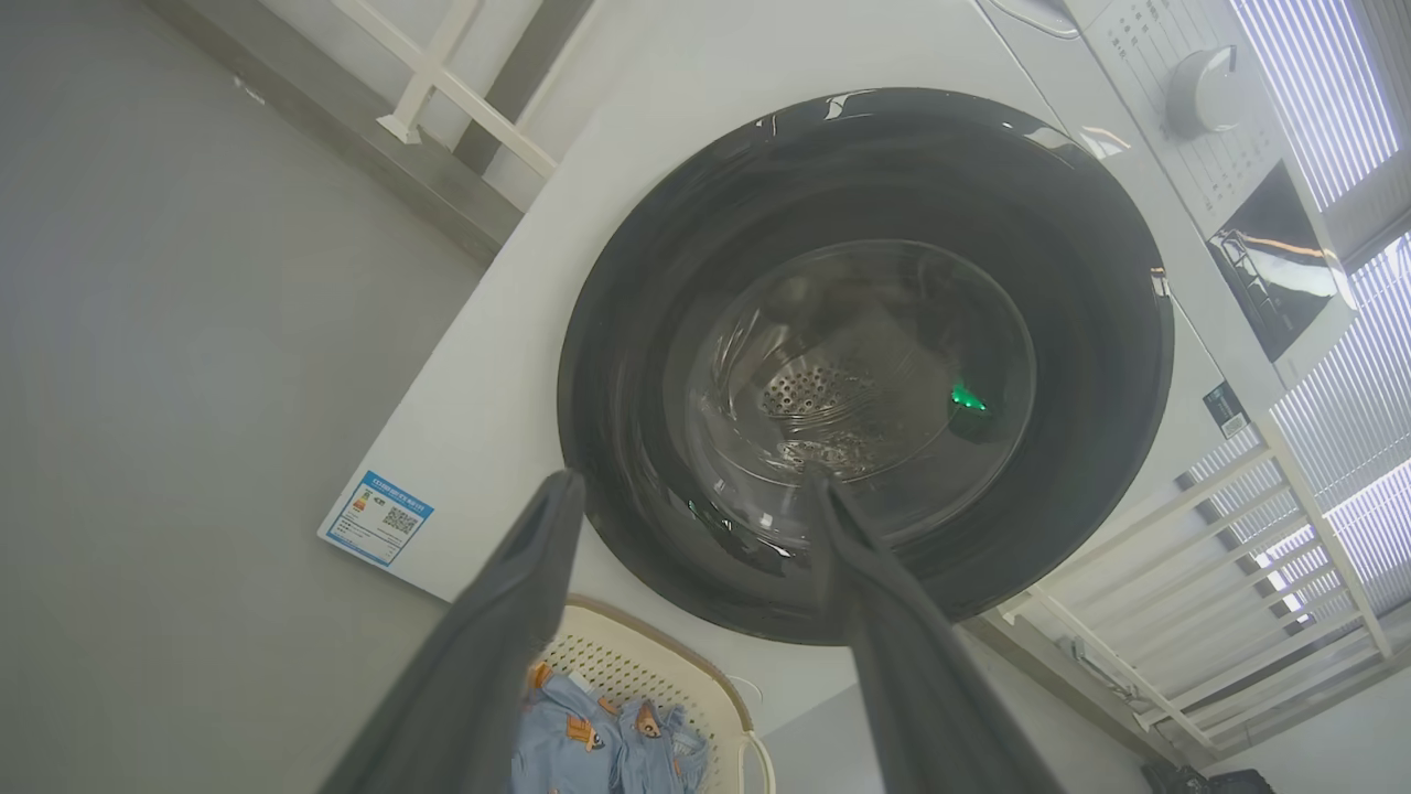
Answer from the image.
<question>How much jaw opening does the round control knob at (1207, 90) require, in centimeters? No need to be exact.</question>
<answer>5 centimeters</answer>
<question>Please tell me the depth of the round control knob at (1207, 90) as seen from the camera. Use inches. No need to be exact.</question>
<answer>13 inches</answer>
